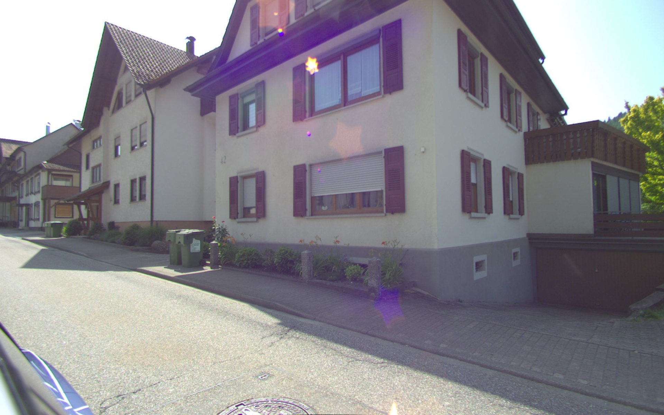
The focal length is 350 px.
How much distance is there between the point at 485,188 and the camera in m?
9.46

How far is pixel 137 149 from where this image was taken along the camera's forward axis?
18960mm

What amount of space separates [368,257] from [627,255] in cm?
938

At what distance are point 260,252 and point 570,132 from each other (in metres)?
11.5

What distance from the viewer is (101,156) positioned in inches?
881

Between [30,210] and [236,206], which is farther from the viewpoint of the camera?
[30,210]

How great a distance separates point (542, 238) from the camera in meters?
12.7

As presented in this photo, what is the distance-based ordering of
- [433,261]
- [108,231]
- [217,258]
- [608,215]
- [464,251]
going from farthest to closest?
[108,231], [608,215], [217,258], [464,251], [433,261]

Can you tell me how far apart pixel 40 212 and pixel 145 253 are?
84.8 ft

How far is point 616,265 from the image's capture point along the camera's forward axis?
11486 millimetres

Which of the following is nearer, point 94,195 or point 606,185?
point 606,185

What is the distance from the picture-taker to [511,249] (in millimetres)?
10956

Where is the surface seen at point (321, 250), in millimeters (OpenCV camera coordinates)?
(-141, 1176, 9386)

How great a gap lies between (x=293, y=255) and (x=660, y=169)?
23.0 m

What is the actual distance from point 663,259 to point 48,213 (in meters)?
39.9

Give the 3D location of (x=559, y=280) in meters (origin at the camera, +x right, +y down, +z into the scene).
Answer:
(8.46, 2.62, 12.58)

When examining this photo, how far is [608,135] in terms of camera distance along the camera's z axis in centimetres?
1247

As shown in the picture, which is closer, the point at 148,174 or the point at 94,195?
the point at 148,174

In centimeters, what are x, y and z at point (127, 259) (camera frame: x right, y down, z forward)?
(-728, 187, 1262)

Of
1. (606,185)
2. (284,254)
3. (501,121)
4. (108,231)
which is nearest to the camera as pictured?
(284,254)

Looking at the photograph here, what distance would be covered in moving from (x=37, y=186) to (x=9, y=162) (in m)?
21.8

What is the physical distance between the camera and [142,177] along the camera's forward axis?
60.6 ft

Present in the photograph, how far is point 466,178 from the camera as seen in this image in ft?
27.2
